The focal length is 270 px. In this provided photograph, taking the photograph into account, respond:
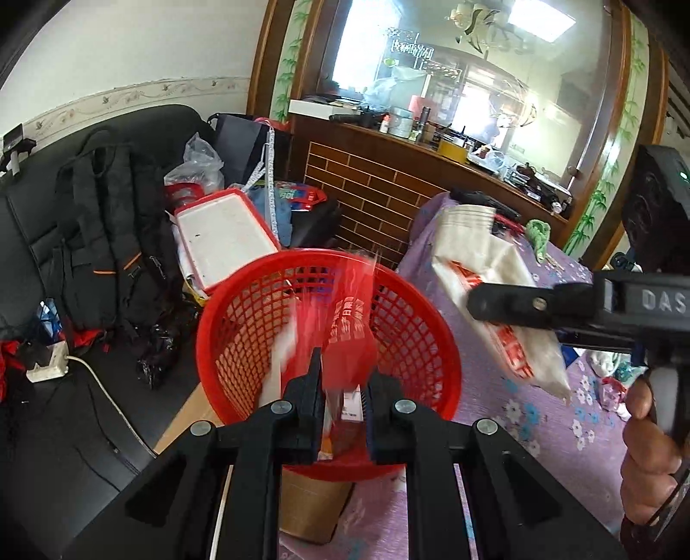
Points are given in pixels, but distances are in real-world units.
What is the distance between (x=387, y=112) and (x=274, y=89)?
24.86 inches

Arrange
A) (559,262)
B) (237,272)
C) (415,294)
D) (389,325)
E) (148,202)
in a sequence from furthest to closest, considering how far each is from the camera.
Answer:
(559,262) > (148,202) > (389,325) > (415,294) > (237,272)

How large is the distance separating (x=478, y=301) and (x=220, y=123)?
1051 millimetres

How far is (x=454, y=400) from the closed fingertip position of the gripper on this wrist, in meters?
0.108

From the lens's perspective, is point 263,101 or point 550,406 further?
point 263,101

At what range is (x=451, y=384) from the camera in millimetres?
187

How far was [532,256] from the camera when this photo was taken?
1.743ft

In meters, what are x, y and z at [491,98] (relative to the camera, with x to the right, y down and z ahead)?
(0.586, -0.745, 0.726)

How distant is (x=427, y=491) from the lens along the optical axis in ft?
0.147

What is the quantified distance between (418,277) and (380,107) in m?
0.828

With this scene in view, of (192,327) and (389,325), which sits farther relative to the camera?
(192,327)

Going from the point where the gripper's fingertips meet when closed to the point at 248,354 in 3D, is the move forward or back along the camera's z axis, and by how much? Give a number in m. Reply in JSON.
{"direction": "forward", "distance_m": 0.096}

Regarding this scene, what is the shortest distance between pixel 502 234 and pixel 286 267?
1.878 feet

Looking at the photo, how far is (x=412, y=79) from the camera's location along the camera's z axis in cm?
82.9

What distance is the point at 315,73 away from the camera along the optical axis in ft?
2.883

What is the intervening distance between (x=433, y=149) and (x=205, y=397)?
3.139ft

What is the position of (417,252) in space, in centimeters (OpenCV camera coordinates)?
(16.9, -7.8, 58.2)

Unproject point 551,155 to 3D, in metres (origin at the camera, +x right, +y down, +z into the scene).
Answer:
(0.867, -0.545, 0.742)

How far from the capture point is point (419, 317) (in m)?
0.246

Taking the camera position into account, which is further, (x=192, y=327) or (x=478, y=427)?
(x=192, y=327)

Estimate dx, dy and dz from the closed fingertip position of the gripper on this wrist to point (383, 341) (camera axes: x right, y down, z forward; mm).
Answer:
(43, 24, 149)

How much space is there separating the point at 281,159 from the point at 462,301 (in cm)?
113.6

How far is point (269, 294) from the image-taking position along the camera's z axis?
0.796 feet

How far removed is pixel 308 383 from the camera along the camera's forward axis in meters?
0.090

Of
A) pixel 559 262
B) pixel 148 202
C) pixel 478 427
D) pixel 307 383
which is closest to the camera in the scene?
pixel 478 427

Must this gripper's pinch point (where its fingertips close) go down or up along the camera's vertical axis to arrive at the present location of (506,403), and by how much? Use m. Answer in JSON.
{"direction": "down", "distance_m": 0.083}

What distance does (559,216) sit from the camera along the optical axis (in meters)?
0.731
